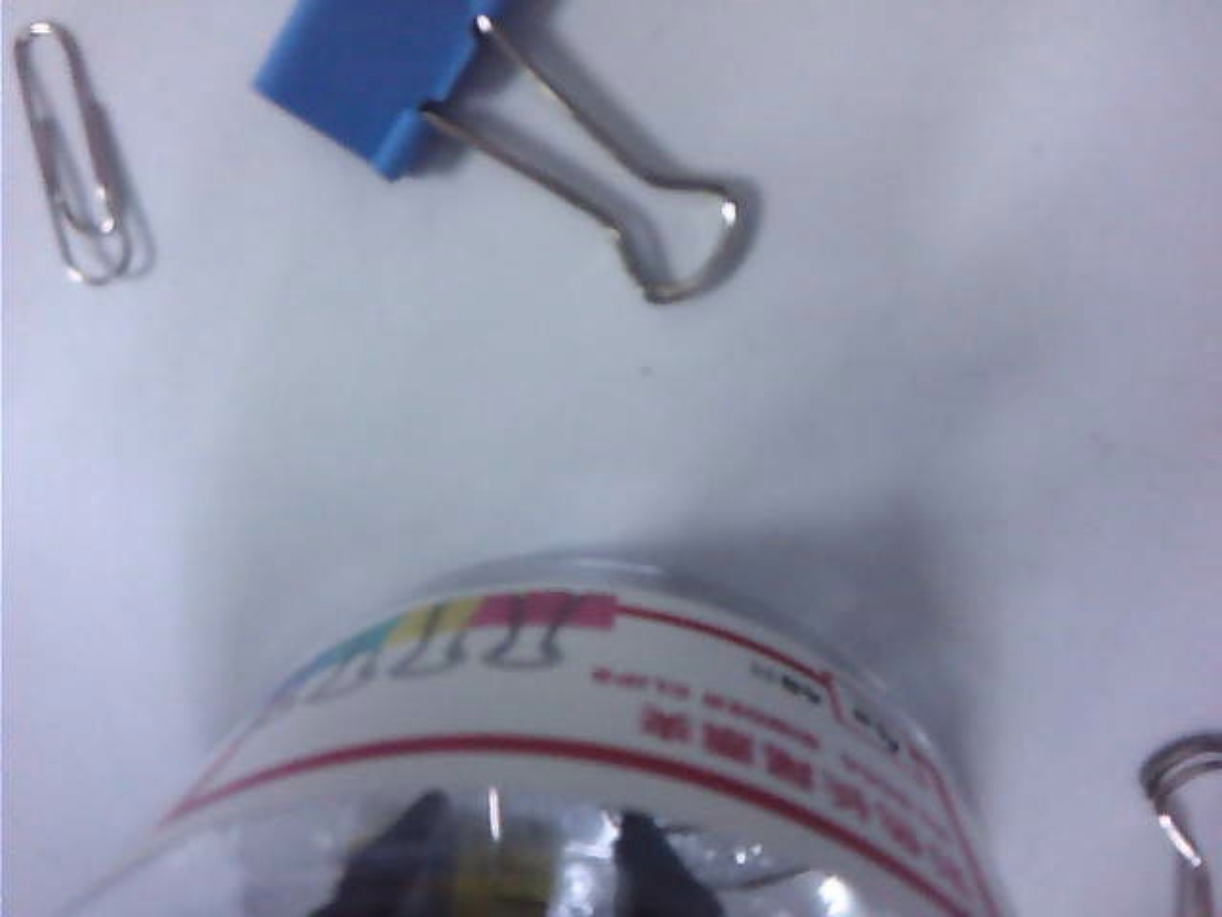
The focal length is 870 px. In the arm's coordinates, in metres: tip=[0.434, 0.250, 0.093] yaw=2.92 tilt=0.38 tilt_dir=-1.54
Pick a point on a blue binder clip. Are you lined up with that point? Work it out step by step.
Blue binder clip: at (367, 71)
Where the gripper would land: (540, 794)
Offset right in the image ≈ -0.018 m
Offset up in the image ≈ 0.075 m
Image right, in the arm's axes = (cos(yaw), sin(yaw)) = (cos(2.92), sin(2.92)) = (-0.976, 0.220)
Image up, in the arm's axes = (-sin(yaw), cos(yaw)) = (-0.220, -0.976)
Move = offset right × image right + offset up × image up = -0.018 × (-0.976, 0.220) + 0.075 × (-0.220, -0.976) = (0.001, -0.077) m
Goal = tip + move = (0.434, 0.250) + (0.001, -0.077) = (0.435, 0.173) m
Length of the move = √(0.001² + (-0.077)²) = 0.077 m
Lined up (within 0.02 m)? 0.077 ≥ 0.02, so no
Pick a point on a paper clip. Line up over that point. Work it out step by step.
Paper clip: at (58, 163)
Where the gripper would land: (540, 794)
Offset right in the image ≈ -0.057 m
Offset up in the image ≈ 0.067 m
Image right, in the arm's axes = (cos(yaw), sin(yaw)) = (cos(2.92), sin(2.92)) = (-0.976, 0.220)
Image up, in the arm's axes = (-sin(yaw), cos(yaw)) = (-0.220, -0.976)
Move = offset right × image right + offset up × image up = -0.057 × (-0.976, 0.220) + 0.067 × (-0.220, -0.976) = (0.041, -0.078) m
Goal = tip + move = (0.434, 0.250) + (0.041, -0.078) = (0.475, 0.172) m
Length of the move = √(0.041² + (-0.078)²) = 0.088 m
Lined up before the move (within 0.02 m)? 0.088 ≥ 0.02, so no
